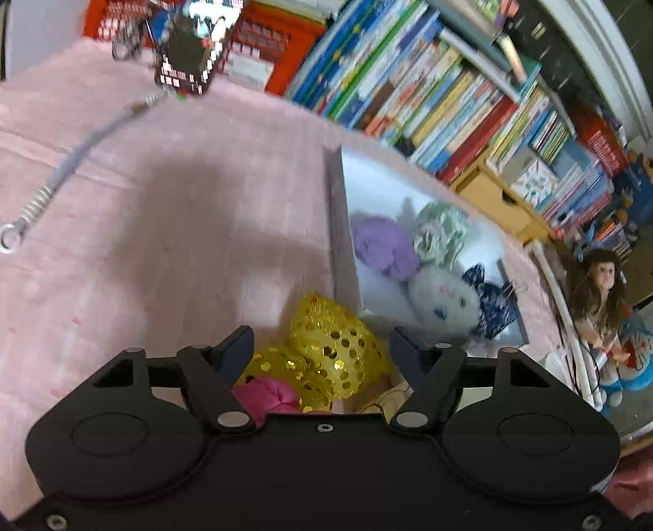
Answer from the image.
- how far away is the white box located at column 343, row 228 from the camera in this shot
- 0.282 metres
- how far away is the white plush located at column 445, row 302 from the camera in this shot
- 0.274 metres
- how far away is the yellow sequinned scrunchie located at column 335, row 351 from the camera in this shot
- 0.187 metres
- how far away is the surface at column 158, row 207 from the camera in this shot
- 0.219 metres
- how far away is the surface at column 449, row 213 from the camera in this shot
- 0.335 metres
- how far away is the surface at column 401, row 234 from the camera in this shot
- 0.299 metres
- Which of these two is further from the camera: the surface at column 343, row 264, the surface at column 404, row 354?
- the surface at column 343, row 264
